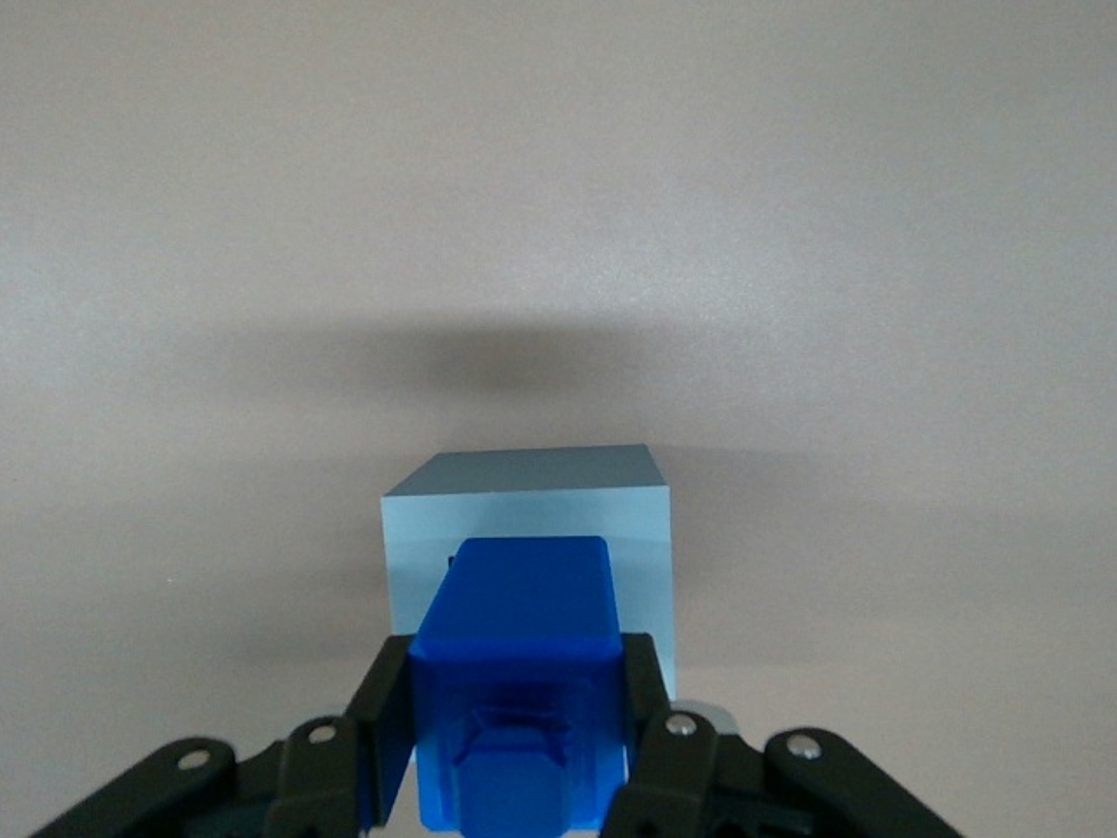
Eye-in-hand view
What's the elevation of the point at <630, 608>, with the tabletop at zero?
0.076 meters
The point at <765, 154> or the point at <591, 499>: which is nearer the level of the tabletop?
the point at <765, 154>
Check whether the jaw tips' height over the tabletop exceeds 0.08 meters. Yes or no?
yes
